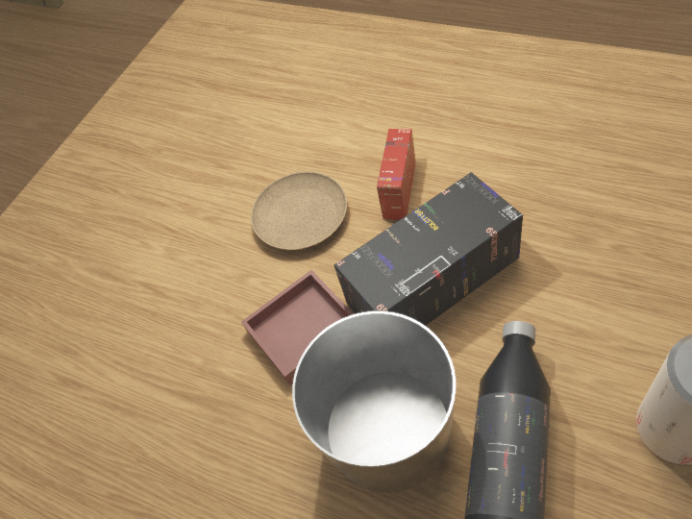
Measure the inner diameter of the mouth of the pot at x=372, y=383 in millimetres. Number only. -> 128
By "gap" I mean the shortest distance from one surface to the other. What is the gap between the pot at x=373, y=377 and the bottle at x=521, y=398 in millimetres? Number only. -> 20
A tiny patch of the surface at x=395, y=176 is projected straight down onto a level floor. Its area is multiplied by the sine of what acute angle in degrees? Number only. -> 90
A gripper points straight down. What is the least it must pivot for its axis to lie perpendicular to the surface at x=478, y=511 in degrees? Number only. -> 42
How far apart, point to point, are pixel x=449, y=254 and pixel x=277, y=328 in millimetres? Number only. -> 200
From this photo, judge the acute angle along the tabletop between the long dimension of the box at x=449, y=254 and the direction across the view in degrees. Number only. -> 35
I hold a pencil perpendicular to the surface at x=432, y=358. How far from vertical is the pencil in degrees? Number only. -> 86
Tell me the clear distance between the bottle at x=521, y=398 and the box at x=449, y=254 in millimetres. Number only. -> 61
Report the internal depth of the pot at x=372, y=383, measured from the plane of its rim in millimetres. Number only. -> 105
